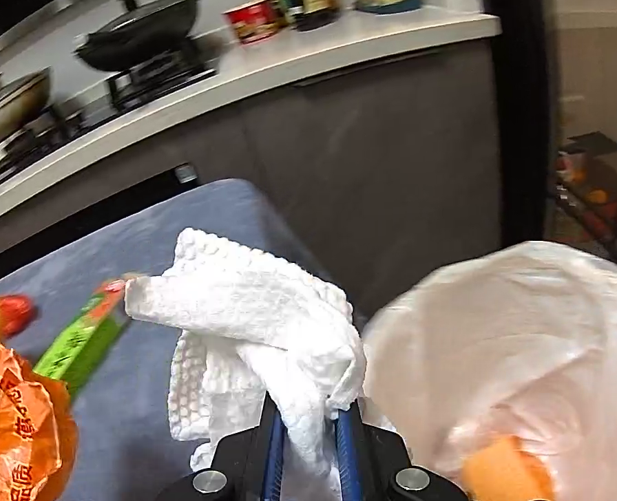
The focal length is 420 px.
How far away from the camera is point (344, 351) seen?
99mm

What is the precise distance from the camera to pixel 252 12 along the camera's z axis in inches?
37.37

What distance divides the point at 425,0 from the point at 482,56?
0.901 feet

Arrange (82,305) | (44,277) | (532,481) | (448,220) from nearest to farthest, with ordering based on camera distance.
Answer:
1. (532,481)
2. (82,305)
3. (44,277)
4. (448,220)

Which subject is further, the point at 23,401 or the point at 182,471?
the point at 182,471

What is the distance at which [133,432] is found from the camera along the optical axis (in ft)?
0.86

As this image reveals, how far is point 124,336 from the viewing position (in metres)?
0.34

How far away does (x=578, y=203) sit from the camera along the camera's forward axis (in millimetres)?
717

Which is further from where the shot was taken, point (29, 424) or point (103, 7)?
point (103, 7)

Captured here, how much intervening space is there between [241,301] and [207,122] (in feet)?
2.27

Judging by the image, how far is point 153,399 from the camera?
282mm

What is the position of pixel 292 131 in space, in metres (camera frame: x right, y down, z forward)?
(-0.030, -0.222, 0.777)

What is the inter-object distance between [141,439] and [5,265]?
0.81 metres

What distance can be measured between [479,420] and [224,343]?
0.35 meters

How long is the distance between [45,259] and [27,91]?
23.27 inches

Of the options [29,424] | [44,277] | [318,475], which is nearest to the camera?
[318,475]

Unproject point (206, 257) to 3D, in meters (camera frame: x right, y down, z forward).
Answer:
(-0.029, 0.002, 0.122)

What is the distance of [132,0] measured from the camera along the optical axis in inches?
30.00

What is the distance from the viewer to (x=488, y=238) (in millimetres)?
1010

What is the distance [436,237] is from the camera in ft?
3.21

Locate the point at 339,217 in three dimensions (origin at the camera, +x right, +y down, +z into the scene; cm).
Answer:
(6.4, -7.1, 90.2)

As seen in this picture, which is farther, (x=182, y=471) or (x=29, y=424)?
(x=182, y=471)

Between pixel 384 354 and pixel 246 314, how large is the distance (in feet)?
0.60
